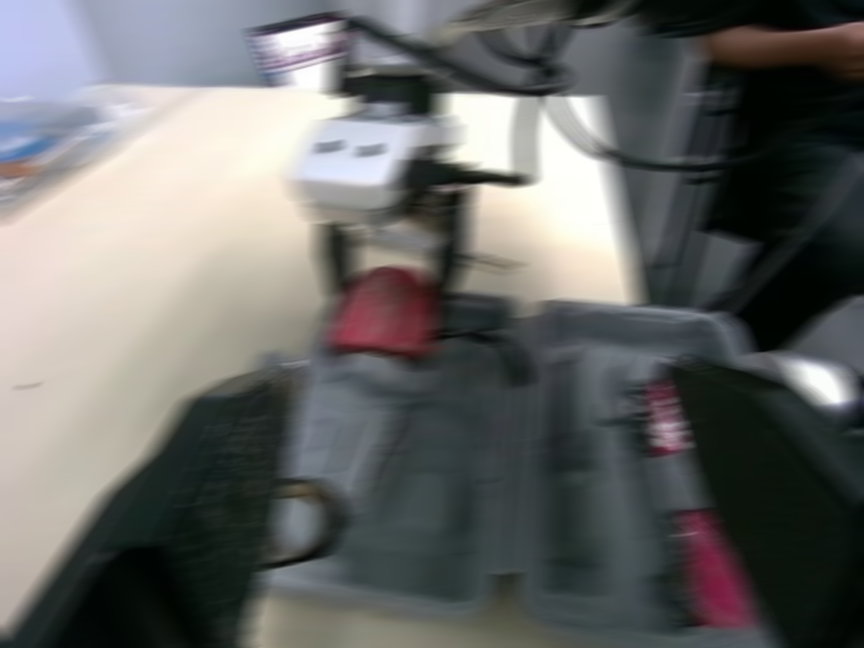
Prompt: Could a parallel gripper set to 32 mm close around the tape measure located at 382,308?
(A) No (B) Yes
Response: A

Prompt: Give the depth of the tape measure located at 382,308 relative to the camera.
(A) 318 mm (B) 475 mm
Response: A

